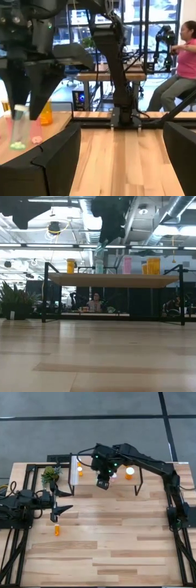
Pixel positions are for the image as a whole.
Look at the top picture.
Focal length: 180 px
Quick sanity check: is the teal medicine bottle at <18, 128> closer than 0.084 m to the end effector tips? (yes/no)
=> no
